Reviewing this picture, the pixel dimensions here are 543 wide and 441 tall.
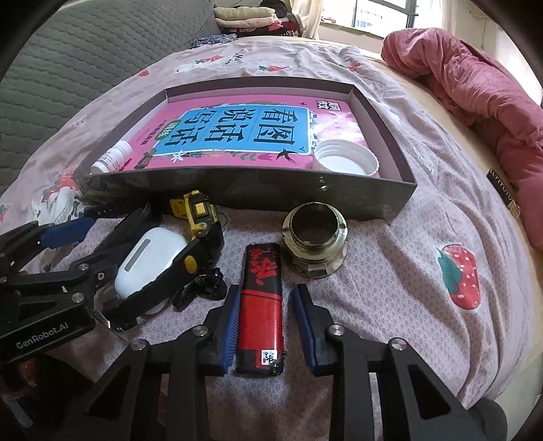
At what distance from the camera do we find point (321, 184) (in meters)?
0.116

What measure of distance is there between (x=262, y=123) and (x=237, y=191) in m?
0.116

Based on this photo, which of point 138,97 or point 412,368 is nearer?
point 412,368

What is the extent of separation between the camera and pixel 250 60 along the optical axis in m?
0.404

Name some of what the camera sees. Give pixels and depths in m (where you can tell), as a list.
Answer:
- white pill bottle [112,157]: 0.150 m
- rumpled pink quilt [481,88]
- shallow dark box [237,189]: 0.128 m
- yellow watch [197,210]: 0.110 m
- black cord [203,288]
- red-black lighter [261,305]: 0.102 m

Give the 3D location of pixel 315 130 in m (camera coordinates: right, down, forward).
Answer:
(0.047, -0.111, 0.192)

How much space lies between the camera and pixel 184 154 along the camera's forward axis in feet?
0.572

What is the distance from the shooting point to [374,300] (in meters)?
0.110

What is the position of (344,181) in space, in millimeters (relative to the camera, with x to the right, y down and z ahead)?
(43, -32, 112)

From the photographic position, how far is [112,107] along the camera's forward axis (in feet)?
0.978

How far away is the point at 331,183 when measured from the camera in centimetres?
11.4

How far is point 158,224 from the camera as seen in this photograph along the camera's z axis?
14.2cm

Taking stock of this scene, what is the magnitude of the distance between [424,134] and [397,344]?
0.313 metres

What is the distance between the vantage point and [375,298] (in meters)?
0.110

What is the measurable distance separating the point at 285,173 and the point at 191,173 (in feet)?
0.188

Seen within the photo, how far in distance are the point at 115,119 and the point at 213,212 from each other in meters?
0.345

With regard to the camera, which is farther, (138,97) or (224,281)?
(138,97)

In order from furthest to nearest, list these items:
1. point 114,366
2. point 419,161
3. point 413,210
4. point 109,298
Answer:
1. point 419,161
2. point 413,210
3. point 109,298
4. point 114,366
